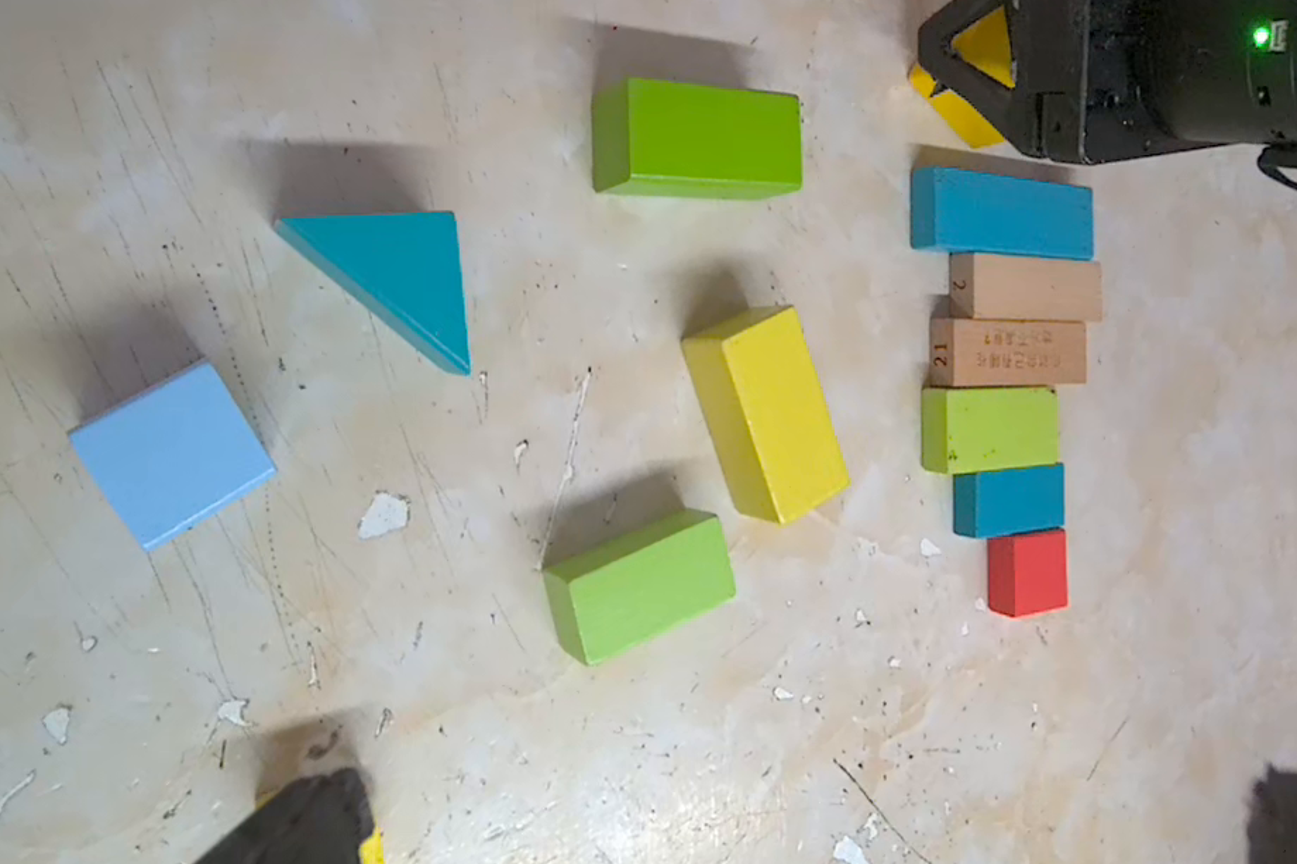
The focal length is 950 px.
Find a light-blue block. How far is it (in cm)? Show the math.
Position in the image: (172, 448)
Edges: (137, 395), (210, 515)
Apparent span = sqrt((210 - 137)**2 + (515 - 395)**2) = 140 px
Actual span ~ 3.0 cm
Distance from the camera = focal length * actual span / apparent span = 950 * 3.0 / 140 = 20.4 cm
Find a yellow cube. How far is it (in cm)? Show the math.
Position in the image: (754, 365)
Edges: (736, 317), (799, 516)
Apparent span = sqrt((799 - 736)**2 + (516 - 317)**2) = 209 px
Actual span ~ 6.3 cm
Distance from the camera = focal length * actual span / apparent span = 950 * 6.3 / 209 = 28.6 cm
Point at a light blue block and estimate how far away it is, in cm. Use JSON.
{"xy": [970, 213], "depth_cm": 36.5}
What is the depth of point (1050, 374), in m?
0.386
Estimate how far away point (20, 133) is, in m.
0.221
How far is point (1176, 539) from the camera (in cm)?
44.9
